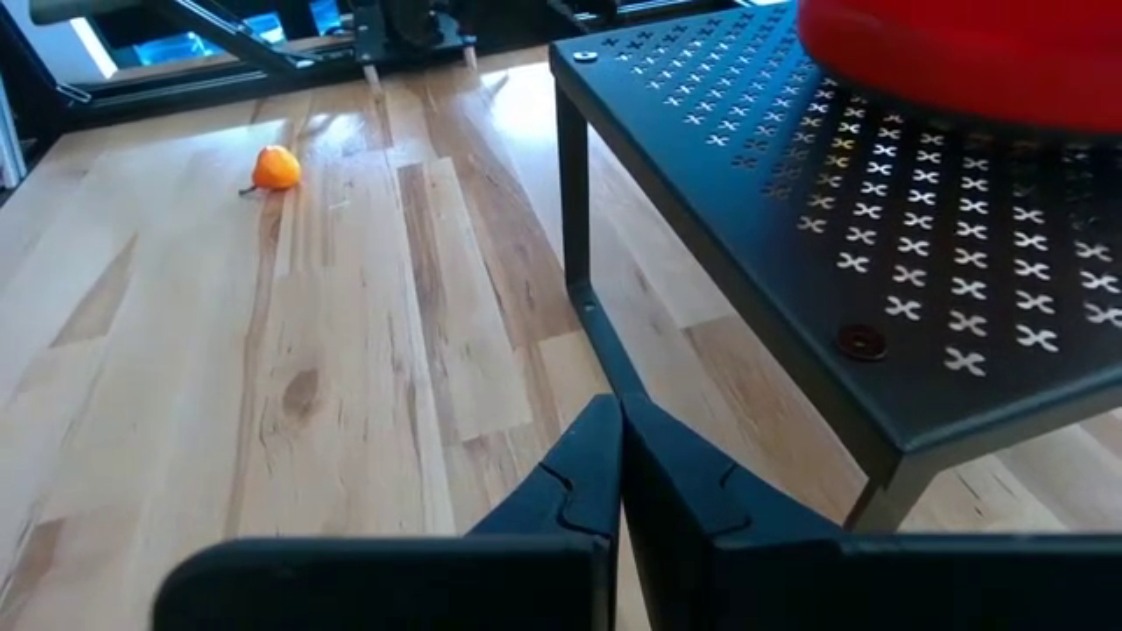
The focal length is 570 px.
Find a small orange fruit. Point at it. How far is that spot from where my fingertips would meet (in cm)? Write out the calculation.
Where the fingertips would meet: pixel (624, 418), depth ≈ 10.9 cm
Small orange fruit: pixel (277, 165), depth ≈ 42.9 cm
Forward = object depth − fingertip depth = 42.9 − 10.9 = 32.0 cm
Right of the fingertips ≈ -23.0 cm
Down from the fingertips ≈ -13.6 cm
Total distance = √(forward² + right² + down²) = √(32.0² + (-23.0)² + (-13.6)²) = 41.7 cm
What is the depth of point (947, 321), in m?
0.111
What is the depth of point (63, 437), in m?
0.278
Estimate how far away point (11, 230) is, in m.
0.424
